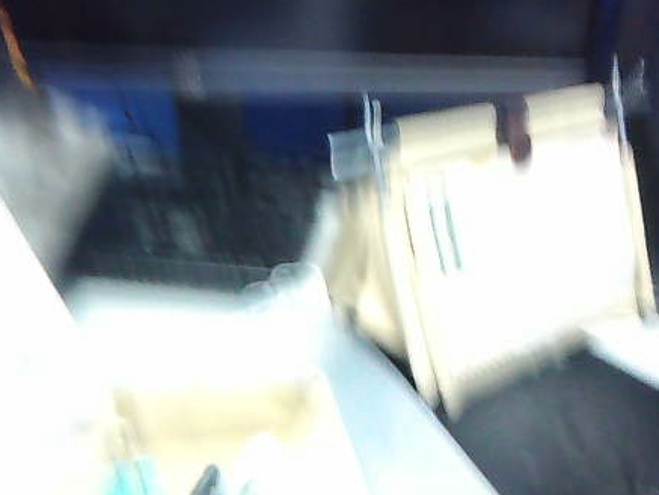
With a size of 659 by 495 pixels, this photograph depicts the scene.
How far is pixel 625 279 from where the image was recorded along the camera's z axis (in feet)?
1.566

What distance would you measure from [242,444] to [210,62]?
30.2 centimetres

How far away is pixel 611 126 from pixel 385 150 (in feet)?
0.558

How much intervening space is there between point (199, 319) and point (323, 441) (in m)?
0.169

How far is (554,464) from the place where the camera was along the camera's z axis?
0.370 m

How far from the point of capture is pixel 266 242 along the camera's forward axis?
0.506m

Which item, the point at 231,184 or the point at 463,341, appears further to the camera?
the point at 231,184

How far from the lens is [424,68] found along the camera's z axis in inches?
20.85

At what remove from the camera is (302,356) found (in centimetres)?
43.7

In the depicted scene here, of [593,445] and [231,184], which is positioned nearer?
[593,445]

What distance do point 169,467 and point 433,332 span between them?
0.534 ft

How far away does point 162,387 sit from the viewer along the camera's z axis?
1.172 ft

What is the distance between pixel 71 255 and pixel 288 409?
0.723 feet

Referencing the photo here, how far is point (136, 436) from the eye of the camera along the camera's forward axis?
1.199 ft

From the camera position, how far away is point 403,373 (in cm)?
42.6

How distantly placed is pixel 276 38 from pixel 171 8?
0.085 metres

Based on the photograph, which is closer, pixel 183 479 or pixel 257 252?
pixel 183 479

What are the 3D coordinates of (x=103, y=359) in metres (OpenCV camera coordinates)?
(-0.143, 0.071, 0.433)

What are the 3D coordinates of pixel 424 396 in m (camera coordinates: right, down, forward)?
(0.054, 0.085, 0.405)

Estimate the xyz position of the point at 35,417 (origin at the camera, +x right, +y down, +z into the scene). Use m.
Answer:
(-0.151, 0.087, 0.353)

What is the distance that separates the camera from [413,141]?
1.297 ft
